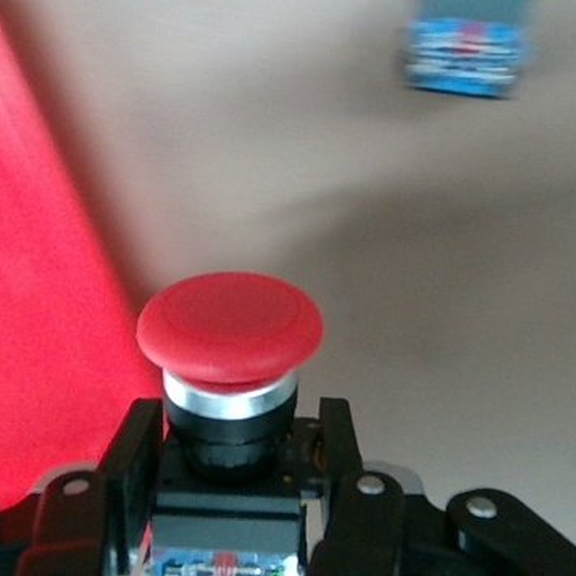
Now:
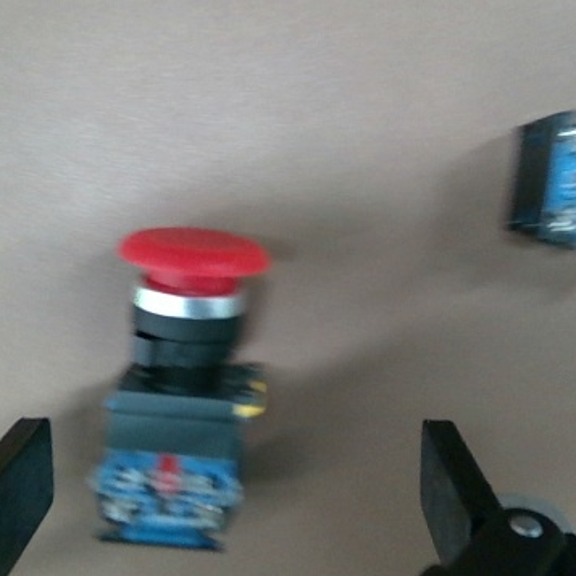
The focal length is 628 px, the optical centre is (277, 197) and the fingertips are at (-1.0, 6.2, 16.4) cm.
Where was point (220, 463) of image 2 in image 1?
[513, 28]
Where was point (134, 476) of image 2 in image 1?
[440, 38]
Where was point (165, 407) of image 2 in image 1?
out of view
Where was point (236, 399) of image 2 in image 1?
out of view
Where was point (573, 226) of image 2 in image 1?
out of view
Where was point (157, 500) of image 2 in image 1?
[456, 58]
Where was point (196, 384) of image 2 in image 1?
out of view
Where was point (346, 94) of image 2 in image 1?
out of view
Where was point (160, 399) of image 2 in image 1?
out of view
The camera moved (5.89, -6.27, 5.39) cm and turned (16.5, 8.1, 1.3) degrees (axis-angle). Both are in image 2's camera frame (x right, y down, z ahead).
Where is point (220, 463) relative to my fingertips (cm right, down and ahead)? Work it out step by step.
Same point in image 1: (513, 28)
Lens distortion: small
Without the rotation = (513, 28) rotated by (-16.5, -8.1, -1.3) degrees = (408, 212)
Shift in y = 212 − 463 = -251 px
Pixels from centre = 212 − 197 = 15 px
Depth = (focal length × move down − pixels from centre × move ahead) ÷ shift = (628 × (-6.27) − 15 × 5.39) ÷ (-251) = (-3937.56 − 80.85) ÷ (-251) = -4018.41 ÷ (-251) = 16.0 cm
Right of the camera = (x − centre x) × depth ÷ focal length = (220 − 277) × 16.0 ÷ 628 = -1.5 cm
Down from the camera = (y − centre y) × depth ÷ focal length = (463 − 197) × 16.0 ÷ 628 = 6.8 cm
From the fingertips = (right, down, depth) − fingertips = (-1.5, 6.8, 16.0) − (-1.0, 6.2, 16.4) = (-0.5, 0.6, -0.4) cm
Would closing now pinch that exact spot? yes
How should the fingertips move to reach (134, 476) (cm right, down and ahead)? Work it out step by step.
Same point in image 1: (440, 38)
Lens distortion: small
Without the rotation = (440, 38) rotated by (-16.5, -8.1, -1.3) degrees = (343, 222)
Shift in y = 222 − 476 = -254 px
Pixels from centre = 222 − 197 = 25 px
Depth = (focal length × move down − pixels from centre × move ahead) ÷ shift = (628 × (-6.27) − 25 × 5.39) ÷ (-254) = (-3937.56 − 134.75) ÷ (-254) = -4072.31 ÷ (-254) = 16.0 cm
Right of the camera = (x − centre x) × depth ÷ focal length = (134 − 277) × 16.0 ÷ 628 = -3.6 cm
Down from the camera = (y − centre y) × depth ÷ focal length = (476 − 197) × 16.0 ÷ 628 = 7.1 cm
From the fingertips = (right, down, depth) − fingertips = (-3.6, 7.1, 16.0) − (-1.0, 6.2, 16.4) = (-2.6, 0.9, -0.4) cm
Would closing now pinch that exact spot? maybe
